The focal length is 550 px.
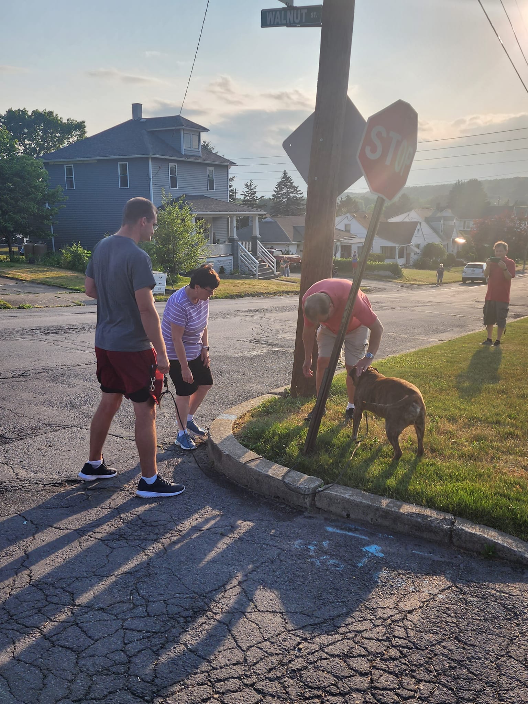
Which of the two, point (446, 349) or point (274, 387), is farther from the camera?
point (446, 349)

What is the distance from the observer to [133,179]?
32.0m

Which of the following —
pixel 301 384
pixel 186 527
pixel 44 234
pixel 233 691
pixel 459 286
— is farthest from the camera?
pixel 459 286

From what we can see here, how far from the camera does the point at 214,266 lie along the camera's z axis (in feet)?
109

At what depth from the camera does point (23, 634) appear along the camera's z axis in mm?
2645

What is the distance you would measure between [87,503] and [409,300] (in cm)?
2188

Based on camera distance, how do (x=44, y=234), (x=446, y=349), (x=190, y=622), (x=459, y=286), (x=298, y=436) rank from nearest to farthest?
1. (x=190, y=622)
2. (x=298, y=436)
3. (x=446, y=349)
4. (x=44, y=234)
5. (x=459, y=286)

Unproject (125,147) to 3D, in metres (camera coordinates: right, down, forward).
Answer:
(-8.06, -11.91, 32.06)

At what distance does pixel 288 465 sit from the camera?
455 cm

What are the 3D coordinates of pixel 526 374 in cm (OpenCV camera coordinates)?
(386, 34, 809)

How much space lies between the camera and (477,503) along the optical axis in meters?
3.79

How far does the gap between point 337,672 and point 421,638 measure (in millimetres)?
492

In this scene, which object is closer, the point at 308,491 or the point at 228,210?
the point at 308,491

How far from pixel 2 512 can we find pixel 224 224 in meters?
35.3

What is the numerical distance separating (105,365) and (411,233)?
69.2m

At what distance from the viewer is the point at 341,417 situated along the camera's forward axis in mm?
5820

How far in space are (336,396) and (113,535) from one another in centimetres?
368

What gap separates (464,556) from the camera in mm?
3479

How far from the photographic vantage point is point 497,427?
557 cm

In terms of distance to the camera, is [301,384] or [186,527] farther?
[301,384]

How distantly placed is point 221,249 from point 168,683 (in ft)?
108

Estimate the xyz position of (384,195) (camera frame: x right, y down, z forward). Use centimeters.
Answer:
(101, -131, 459)

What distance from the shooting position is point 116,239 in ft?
12.7
